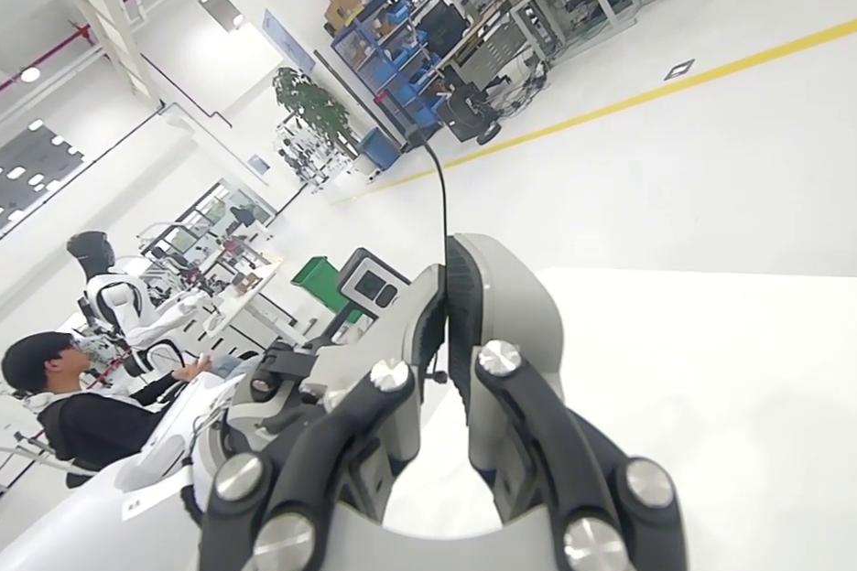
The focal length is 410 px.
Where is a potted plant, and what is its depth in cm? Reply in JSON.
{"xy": [296, 91], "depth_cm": 520.0}
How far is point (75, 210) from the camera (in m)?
5.24
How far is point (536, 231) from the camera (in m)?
2.08
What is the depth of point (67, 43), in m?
5.40
